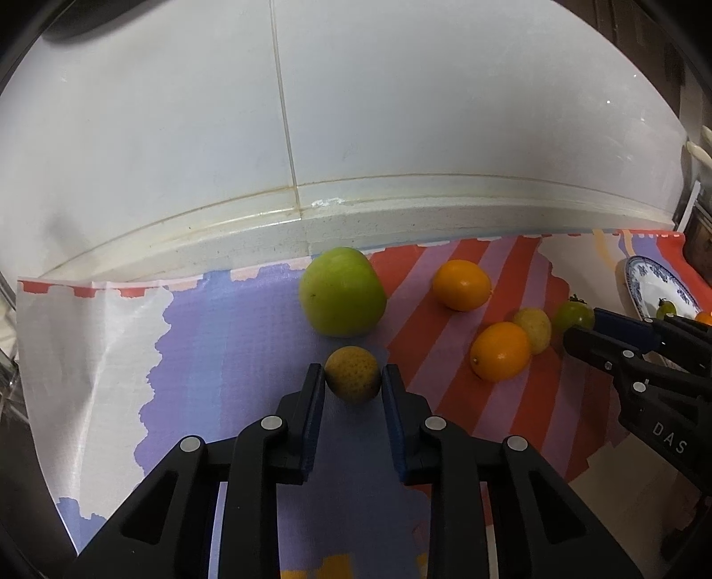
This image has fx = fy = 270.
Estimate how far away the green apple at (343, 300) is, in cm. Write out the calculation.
Physical size ≈ 4.6 cm
Endpoints: (321, 255), (360, 334)
Size in the image = sqrt((360 - 321)^2 + (334 - 255)^2) = 88 px
Distance = focal length * physical size / size in the image = 270 * 4.6 / 88 = 14.1 cm
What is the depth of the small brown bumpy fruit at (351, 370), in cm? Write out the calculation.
Physical size ≈ 2.5 cm
Endpoints: (347, 346), (357, 403)
Size in the image = sqrt((357 - 347)^2 + (403 - 346)^2) = 58 px
Distance = focal length * physical size / size in the image = 270 * 2.5 / 58 = 11.6 cm
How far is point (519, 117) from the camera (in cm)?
14.3
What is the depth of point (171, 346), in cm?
15.8
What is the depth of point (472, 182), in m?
0.185
